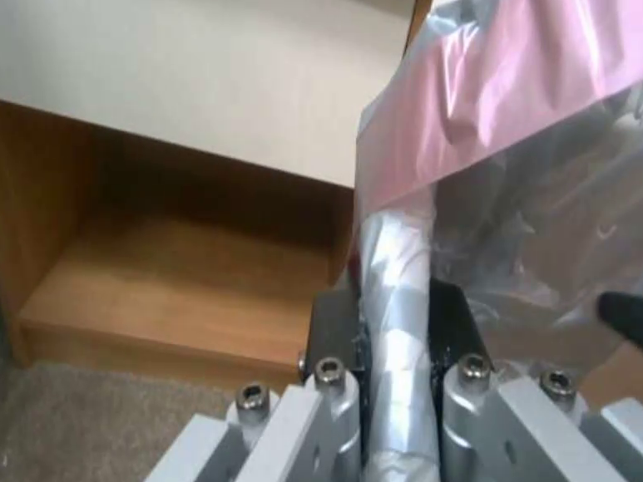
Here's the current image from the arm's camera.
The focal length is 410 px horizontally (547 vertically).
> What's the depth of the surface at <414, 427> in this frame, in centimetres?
9.7 cm.
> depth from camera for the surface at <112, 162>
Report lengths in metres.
Somewhere near 0.696 m.
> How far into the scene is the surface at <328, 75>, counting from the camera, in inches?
Somewhere near 14.5 in.
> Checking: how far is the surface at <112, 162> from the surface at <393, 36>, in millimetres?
I get 534 mm.
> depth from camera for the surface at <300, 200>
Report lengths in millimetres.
Depth: 766 mm.
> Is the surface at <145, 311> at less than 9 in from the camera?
Nope.
